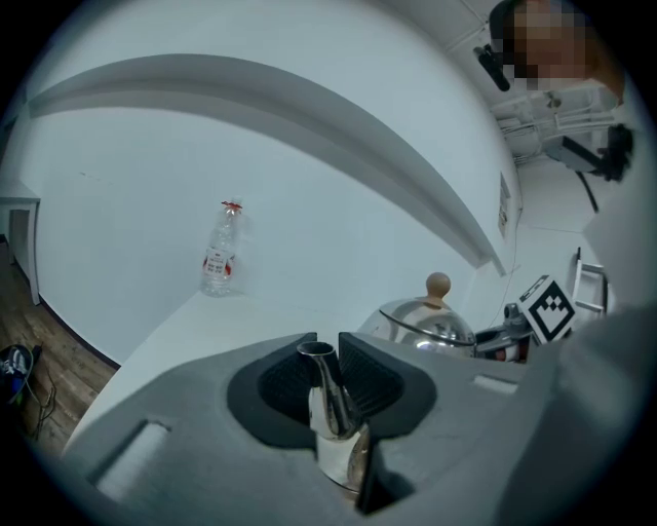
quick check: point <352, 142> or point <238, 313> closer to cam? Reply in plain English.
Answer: Point <352, 142> and point <238, 313> differ in depth, and the closer of them is point <238, 313>.
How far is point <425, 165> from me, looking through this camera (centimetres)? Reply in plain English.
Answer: The camera sees point <425, 165> at a depth of 49.2 centimetres.
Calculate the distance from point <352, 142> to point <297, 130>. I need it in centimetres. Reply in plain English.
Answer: The distance of point <352, 142> from point <297, 130> is about 21.2 centimetres.
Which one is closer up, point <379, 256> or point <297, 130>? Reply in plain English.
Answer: When point <379, 256> and point <297, 130> are compared by distance to the camera, the closer is point <297, 130>.
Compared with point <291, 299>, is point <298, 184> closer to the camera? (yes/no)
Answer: yes
